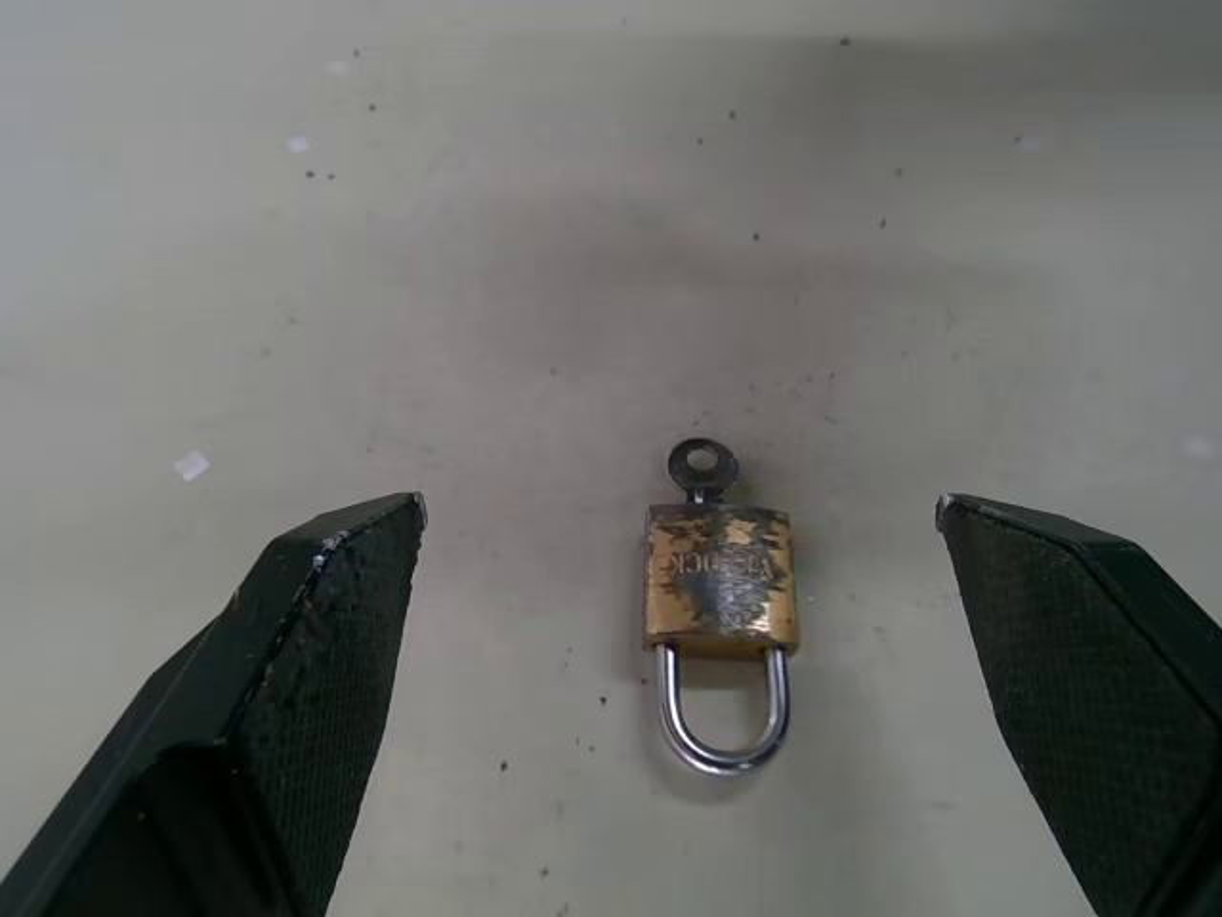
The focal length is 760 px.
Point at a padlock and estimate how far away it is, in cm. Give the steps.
Location: (718, 558)
Endpoints: (721, 446), (721, 774)
Apparent size = 774 - 446 = 328 px
True size ≈ 5.5 cm
Distance from the camera = focal length * true size / apparent size = 760 * 5.5 / 328 = 12.7 cm
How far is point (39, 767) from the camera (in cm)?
10.1
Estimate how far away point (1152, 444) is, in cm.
14.0
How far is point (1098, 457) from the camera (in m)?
0.137
